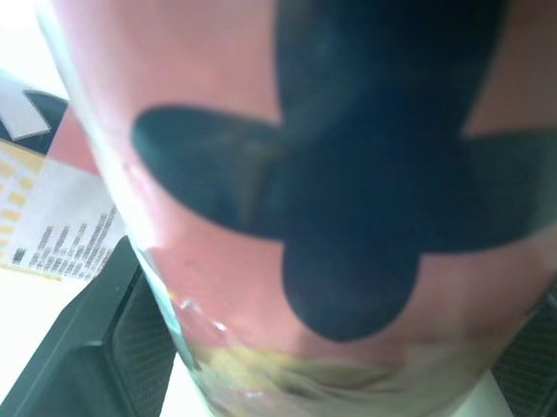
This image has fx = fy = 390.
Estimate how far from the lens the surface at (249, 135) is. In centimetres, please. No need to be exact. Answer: Roughly 4 centimetres
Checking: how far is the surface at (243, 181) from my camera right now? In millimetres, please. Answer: Roughly 45 millimetres
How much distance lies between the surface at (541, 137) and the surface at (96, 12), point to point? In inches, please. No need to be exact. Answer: Roughly 2 inches
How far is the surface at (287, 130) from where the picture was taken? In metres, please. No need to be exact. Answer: Roughly 0.04 metres
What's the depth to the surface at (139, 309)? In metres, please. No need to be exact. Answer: Roughly 0.06 metres
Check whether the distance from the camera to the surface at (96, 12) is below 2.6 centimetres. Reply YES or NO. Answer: NO
